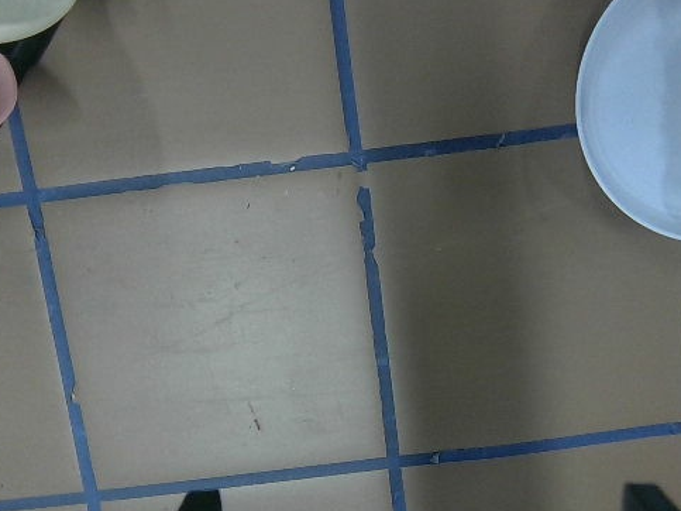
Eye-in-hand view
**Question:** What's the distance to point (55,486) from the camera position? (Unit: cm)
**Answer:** 52.3 centimetres

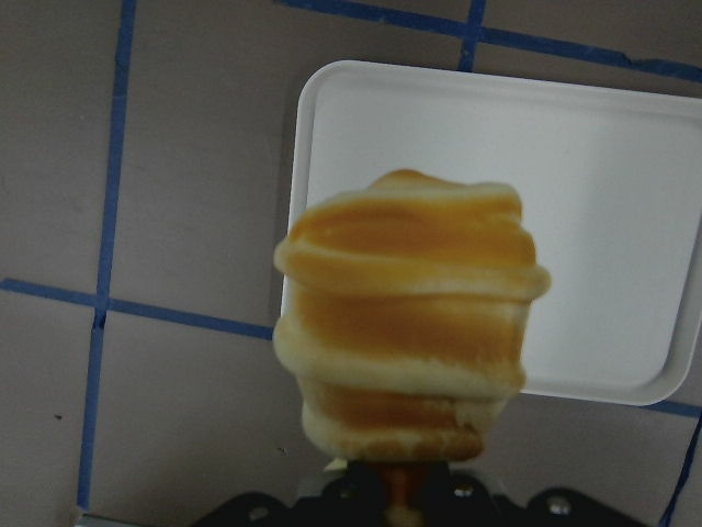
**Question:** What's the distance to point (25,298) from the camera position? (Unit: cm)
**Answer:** 39.8 centimetres

